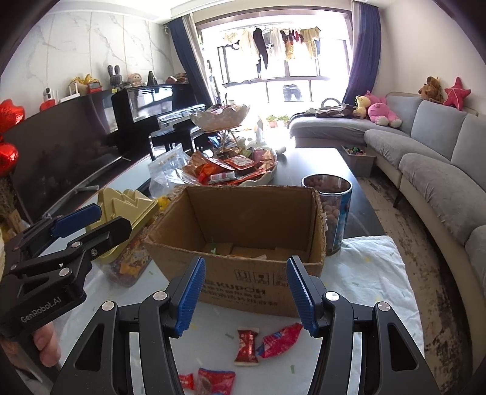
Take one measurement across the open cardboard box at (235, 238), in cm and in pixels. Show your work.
Actual size ≈ 20.1 cm
Edge pixels: (229, 308), (240, 186)
Size in the image = √((240 - 229)² + (308 - 186)²) = 122 px
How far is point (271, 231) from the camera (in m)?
0.344
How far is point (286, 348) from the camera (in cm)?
19.2
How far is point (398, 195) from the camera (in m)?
0.970
